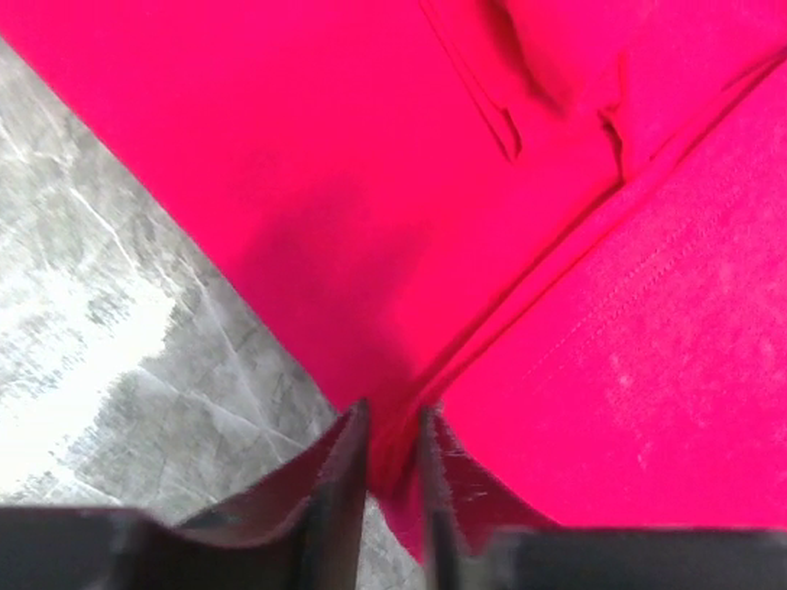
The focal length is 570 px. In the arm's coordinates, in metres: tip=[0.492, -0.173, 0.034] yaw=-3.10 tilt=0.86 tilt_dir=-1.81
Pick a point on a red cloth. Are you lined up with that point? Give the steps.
Red cloth: at (583, 224)
Where the gripper would land if lowered straight down: (382, 410)
Error right in the picture ≈ 0.059 m
Error up in the picture ≈ 0.055 m
Picture right, in the arm's axes = (cos(yaw), sin(yaw)) = (cos(-3.10), sin(-3.10)) = (-0.999, -0.042)
Picture up, in the arm's axes = (-sin(yaw), cos(yaw)) = (0.042, -0.999)
Move = error right × picture right + error up × picture up = 0.059 × (-0.999, -0.042) + 0.055 × (0.042, -0.999) = (-0.057, -0.057) m
Goal = tip + move = (0.492, -0.173) + (-0.057, -0.057) = (0.435, -0.230) m
Distance to move = √((-0.057)² + (-0.057)²) = 0.081 m
Lined up (within 0.02 m)? 0.081 ≥ 0.02, so no
